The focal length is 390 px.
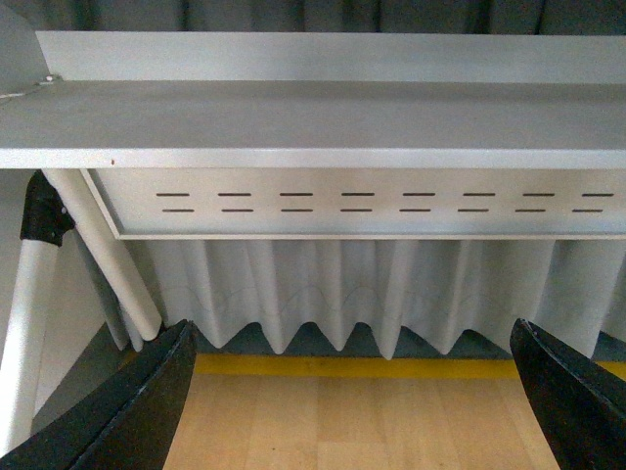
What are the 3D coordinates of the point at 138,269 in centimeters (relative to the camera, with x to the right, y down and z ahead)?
(-31.3, 5.2, 69.8)

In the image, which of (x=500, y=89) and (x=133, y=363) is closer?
(x=133, y=363)

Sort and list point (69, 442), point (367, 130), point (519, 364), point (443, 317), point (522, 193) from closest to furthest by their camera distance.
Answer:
1. point (69, 442)
2. point (519, 364)
3. point (367, 130)
4. point (522, 193)
5. point (443, 317)

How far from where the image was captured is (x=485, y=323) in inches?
29.69

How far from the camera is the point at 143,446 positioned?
0.076m

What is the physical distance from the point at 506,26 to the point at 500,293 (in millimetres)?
433

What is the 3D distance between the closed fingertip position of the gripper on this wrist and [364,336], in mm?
749

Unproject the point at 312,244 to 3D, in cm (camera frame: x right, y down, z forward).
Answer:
(0.0, 0.6, 66.4)

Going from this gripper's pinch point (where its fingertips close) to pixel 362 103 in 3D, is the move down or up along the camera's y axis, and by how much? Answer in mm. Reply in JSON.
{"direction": "up", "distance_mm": 187}

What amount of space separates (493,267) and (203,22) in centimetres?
60.3

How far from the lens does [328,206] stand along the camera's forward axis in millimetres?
567

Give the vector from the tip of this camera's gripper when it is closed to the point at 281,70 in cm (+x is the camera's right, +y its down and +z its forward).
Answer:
(-4.5, -21.8, 34.7)

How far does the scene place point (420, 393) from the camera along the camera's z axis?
2.491 ft

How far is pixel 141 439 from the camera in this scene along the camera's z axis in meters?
0.075

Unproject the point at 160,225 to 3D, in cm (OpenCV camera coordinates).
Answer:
(-23.1, -2.3, 59.3)

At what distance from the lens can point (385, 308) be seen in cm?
71.0

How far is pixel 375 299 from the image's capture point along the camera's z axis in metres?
0.739

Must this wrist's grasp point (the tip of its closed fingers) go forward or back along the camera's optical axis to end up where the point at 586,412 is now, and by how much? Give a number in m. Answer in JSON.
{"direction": "back", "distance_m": 0.027}

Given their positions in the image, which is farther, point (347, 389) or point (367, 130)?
point (347, 389)

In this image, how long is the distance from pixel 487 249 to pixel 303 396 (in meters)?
0.441

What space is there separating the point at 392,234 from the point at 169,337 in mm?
545

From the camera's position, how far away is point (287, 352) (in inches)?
33.35

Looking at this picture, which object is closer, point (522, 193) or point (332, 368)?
point (522, 193)

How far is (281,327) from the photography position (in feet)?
2.474

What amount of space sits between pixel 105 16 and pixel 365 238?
1.502 ft

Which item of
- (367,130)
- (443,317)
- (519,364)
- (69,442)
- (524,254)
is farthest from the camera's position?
(443,317)

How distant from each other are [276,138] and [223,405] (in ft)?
1.792
